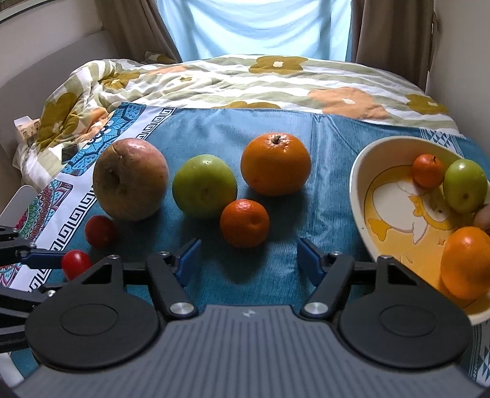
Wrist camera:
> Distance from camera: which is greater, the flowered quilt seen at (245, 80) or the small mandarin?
The flowered quilt.
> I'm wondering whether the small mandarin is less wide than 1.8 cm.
No.
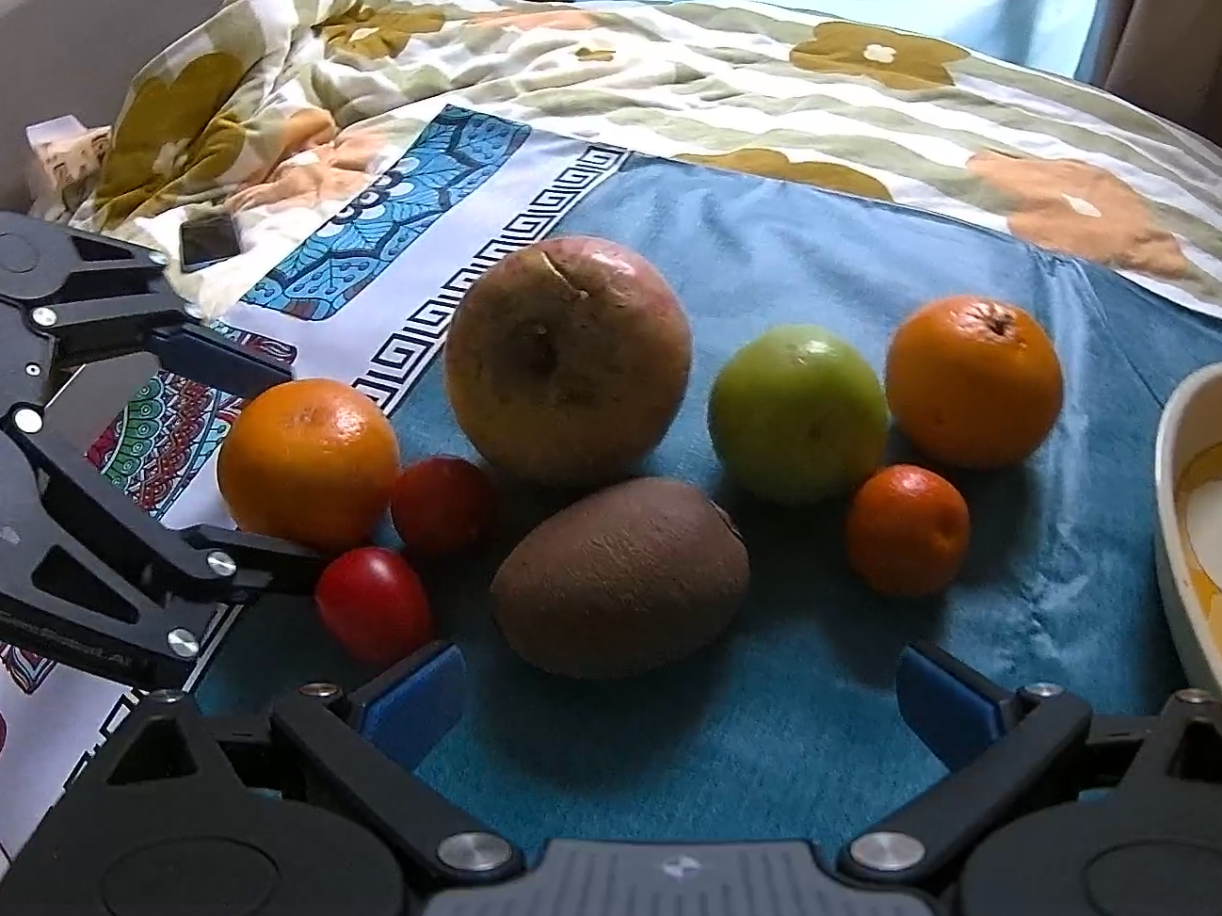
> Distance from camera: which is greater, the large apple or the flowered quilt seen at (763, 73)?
The flowered quilt.
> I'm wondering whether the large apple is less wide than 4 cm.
No.
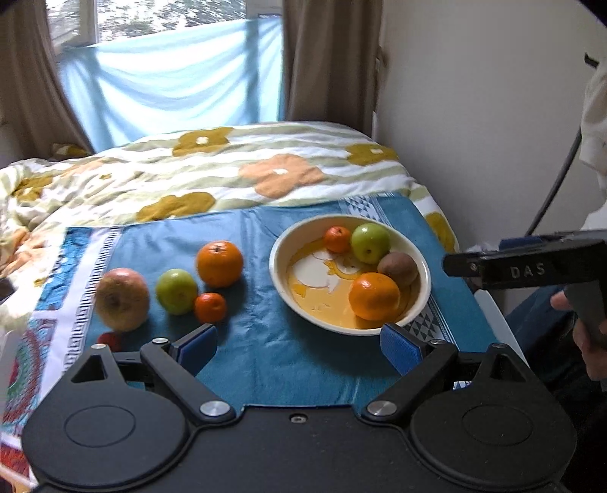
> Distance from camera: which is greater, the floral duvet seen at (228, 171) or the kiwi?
The floral duvet.
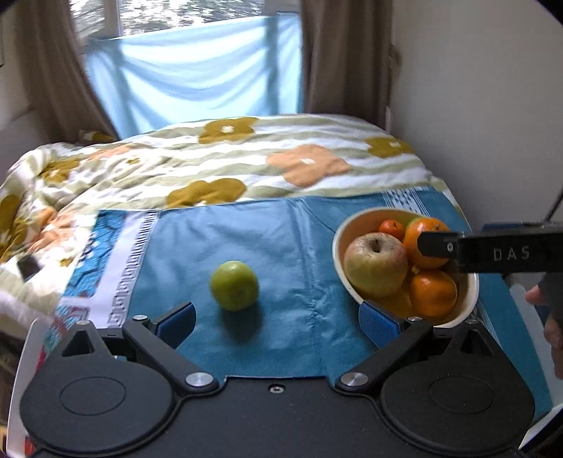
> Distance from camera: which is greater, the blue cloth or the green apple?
The blue cloth.
